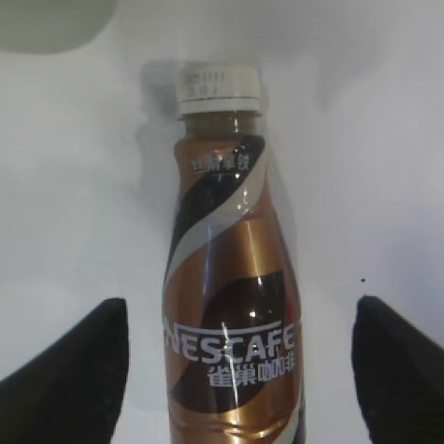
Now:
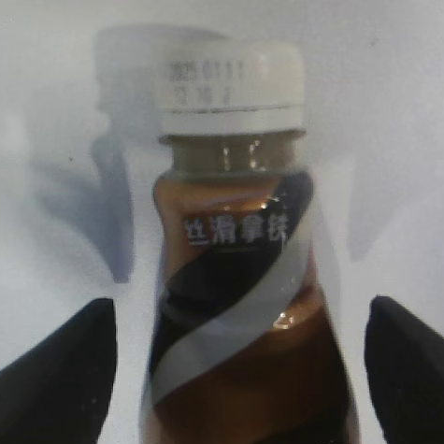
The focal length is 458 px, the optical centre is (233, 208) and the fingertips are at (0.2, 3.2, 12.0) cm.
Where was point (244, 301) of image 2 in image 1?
[224, 204]
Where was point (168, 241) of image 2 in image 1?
[182, 176]
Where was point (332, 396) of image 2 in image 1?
[277, 264]
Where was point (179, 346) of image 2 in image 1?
[187, 235]
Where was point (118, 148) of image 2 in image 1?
[152, 134]
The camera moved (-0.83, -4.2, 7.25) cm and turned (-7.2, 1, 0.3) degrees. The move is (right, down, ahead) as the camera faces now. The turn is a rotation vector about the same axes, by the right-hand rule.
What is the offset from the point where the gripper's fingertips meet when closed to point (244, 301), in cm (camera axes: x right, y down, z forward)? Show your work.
Same point in image 1: (224, 204)
Lens distortion: small
Corrected for the turn = (224, 204) rotated by (7.2, -1, -0.3) degrees = (216, 146)
Disparity in y = 146 - 301 = -155 px
Pixels from centre = 146 - 208 = -62 px
Depth = (focal length * move down - pixels from centre * move ahead) / disparity = (458 * (-4.2) - (-62) * 7.25) / (-155) = (-1923.6 - (-449.5)) / (-155) = -1474.1 / (-155) = 9.5 cm
Right of the camera = (x - centre x) * depth / focal length = (244 - 233) * 9.5 / 458 = 0.2 cm
Down from the camera = (y - centre y) * depth / focal length = (301 - 208) * 9.5 / 458 = 1.9 cm
Offset = (right, down, depth) - fingertips = (0.2, 1.9, 9.5) - (0.2, 3.2, 12.0) = (0.0, -1.3, -2.5) cm
Would closing now pinch that exact spot? no
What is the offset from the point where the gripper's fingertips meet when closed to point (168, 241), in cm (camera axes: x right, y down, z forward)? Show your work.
Same point in image 1: (182, 176)
Lens distortion: small
Corrected for the turn = (182, 176) rotated by (7.2, -1, -0.3) degrees = (173, 118)
Disparity in y = 118 - 241 = -123 px
Pixels from centre = 118 - 208 = -90 px
Depth = (focal length * move down - pixels from centre * move ahead) / disparity = (458 * (-4.2) - (-90) * 7.25) / (-123) = (-1923.6 - (-652.5)) / (-123) = -1271.1 / (-123) = 10.3 cm
Right of the camera = (x - centre x) * depth / focal length = (168 - 233) * 10.3 / 458 = -1.5 cm
Down from the camera = (y - centre y) * depth / focal length = (241 - 208) * 10.3 / 458 = 0.7 cm
Offset = (right, down, depth) - fingertips = (-1.5, 0.7, 10.3) - (0.2, 3.2, 12.0) = (-1.7, -2.5, -1.7) cm
Would closing now pinch that exact spot? no
